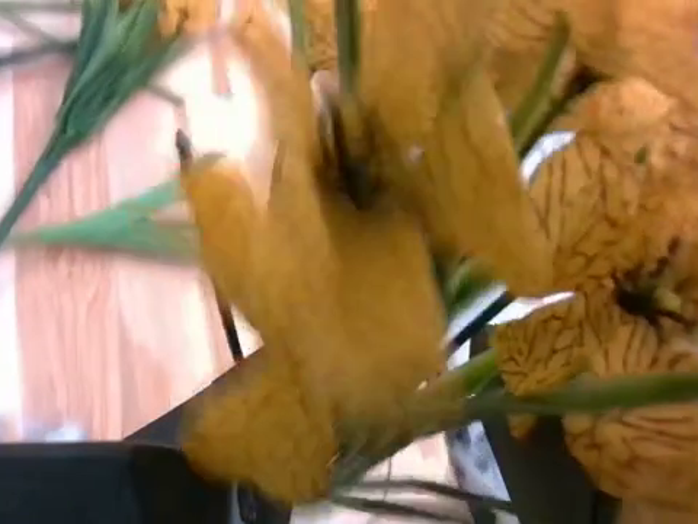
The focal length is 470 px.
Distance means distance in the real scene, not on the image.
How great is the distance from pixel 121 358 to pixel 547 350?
0.23 meters

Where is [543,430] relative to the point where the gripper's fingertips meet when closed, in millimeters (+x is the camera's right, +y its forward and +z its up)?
(21, -36, -6)

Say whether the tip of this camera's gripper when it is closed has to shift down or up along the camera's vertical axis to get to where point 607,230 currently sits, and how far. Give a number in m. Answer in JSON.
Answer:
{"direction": "up", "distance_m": 0.024}

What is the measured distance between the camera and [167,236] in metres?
0.28

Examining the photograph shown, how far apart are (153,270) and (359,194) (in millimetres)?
229

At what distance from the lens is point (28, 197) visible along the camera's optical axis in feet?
0.84

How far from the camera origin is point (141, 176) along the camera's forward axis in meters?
0.29

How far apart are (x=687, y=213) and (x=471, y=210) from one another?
2.7 centimetres

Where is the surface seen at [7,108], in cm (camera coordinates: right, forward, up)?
(-19.9, 27.2, 8.9)

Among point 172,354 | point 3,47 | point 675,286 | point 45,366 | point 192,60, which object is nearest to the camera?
point 675,286

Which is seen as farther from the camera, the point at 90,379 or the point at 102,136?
the point at 102,136

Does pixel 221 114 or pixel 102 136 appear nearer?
pixel 102 136

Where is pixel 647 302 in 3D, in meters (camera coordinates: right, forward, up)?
(0.040, 0.063, -0.005)

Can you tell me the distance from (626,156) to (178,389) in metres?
0.24

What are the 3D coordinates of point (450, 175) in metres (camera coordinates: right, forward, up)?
(0.015, 0.068, 0.012)

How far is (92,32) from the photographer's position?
30.3 centimetres

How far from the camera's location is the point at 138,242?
27.2 centimetres

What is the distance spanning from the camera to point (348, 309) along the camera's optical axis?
0.07 meters

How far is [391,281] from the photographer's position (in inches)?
2.83

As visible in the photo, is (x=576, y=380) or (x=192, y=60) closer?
(x=576, y=380)

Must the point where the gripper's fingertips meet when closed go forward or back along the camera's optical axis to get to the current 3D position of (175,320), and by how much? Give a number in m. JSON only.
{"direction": "forward", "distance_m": 0.157}

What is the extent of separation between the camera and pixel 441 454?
0.31 m

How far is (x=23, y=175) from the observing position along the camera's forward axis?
0.26m

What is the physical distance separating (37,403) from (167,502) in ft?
0.75

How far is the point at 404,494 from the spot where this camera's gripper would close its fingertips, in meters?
0.22

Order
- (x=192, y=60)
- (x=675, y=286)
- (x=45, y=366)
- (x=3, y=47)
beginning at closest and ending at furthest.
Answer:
(x=675, y=286), (x=45, y=366), (x=3, y=47), (x=192, y=60)
